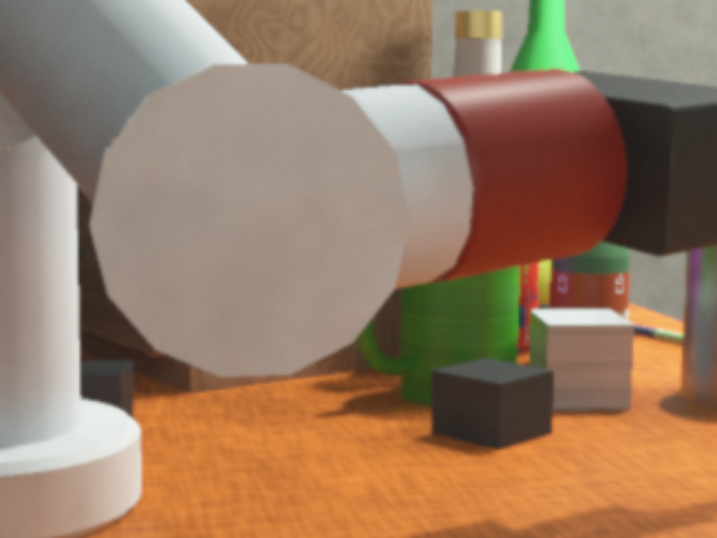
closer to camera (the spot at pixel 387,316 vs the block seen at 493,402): the block seen at 493,402
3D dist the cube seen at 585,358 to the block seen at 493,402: 10.4 cm
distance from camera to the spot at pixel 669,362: 86.2 cm
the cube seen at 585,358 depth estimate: 72.2 cm
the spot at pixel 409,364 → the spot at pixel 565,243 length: 27.7 cm
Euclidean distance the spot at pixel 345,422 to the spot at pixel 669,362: 27.7 cm
